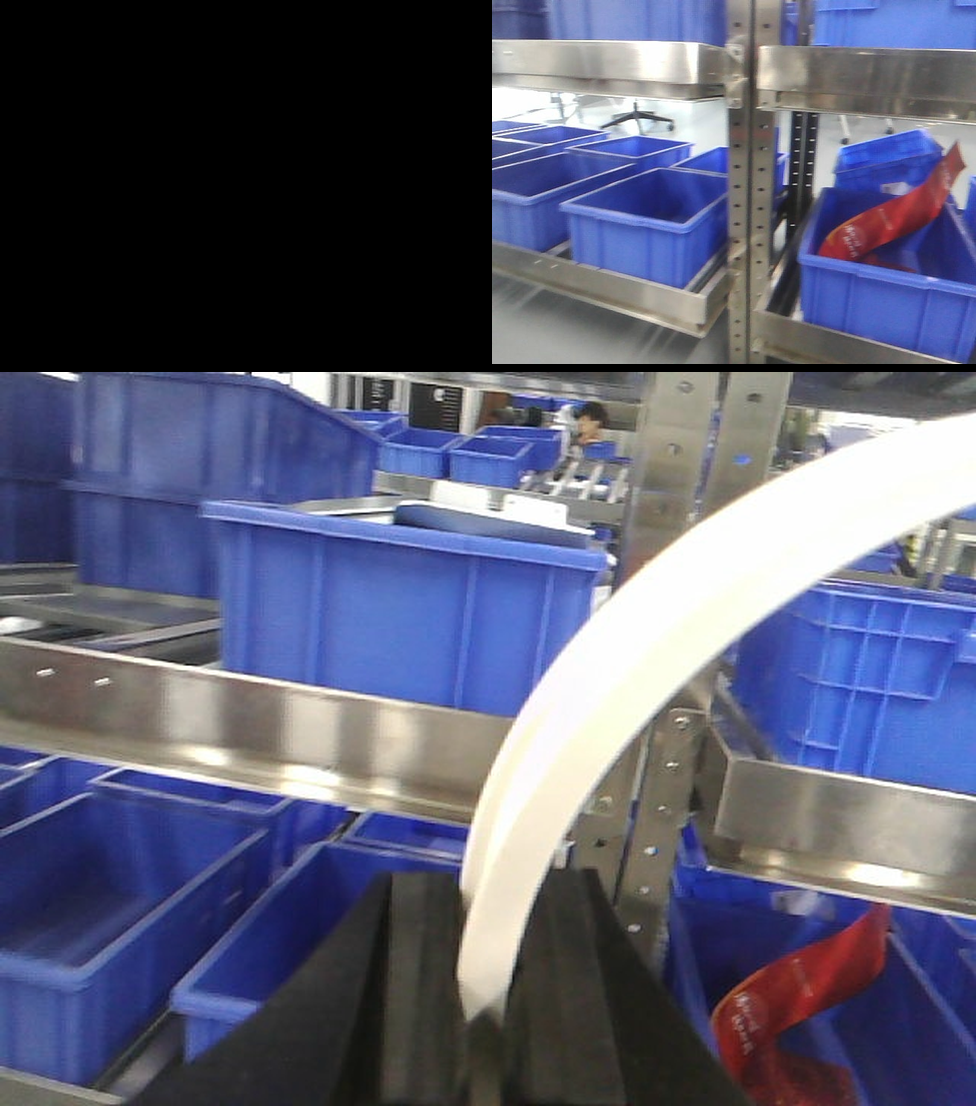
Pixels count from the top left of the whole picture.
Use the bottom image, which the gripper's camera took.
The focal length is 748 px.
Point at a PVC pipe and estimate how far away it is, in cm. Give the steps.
Location: (610, 647)
Edge pixels: (463, 901), (904, 429)
Span in pixels = √((904 - 463)² + (901 - 429)²) = 646 px
Actual span ≈ 7.7 cm
Distance from the camera = focal length × actual span / span in pixels = 748 × 7.7 / 646 = 8.9 cm
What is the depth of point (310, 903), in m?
1.160
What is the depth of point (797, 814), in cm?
64.0
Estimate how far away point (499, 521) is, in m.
0.732
